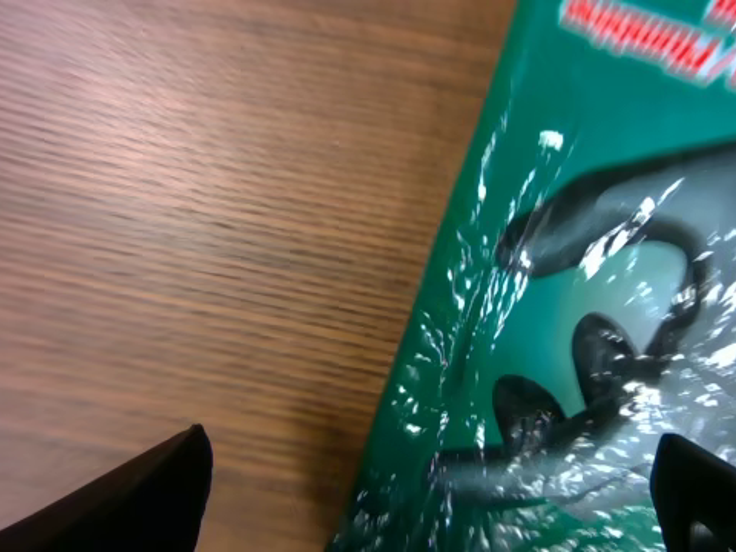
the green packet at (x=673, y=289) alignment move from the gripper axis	54 mm right / 22 mm up.
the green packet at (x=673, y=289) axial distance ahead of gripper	28 mm.
